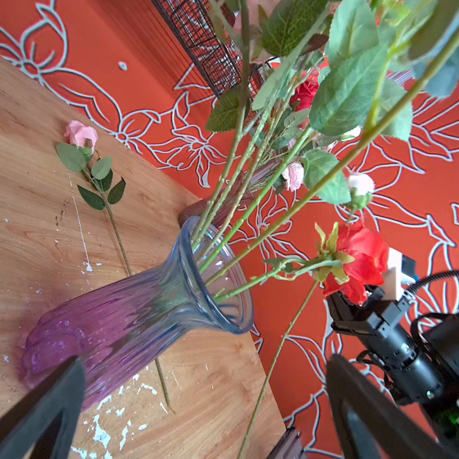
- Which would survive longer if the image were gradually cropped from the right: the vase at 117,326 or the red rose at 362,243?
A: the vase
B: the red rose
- A
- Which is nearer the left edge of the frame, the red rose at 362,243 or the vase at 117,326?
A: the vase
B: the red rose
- A
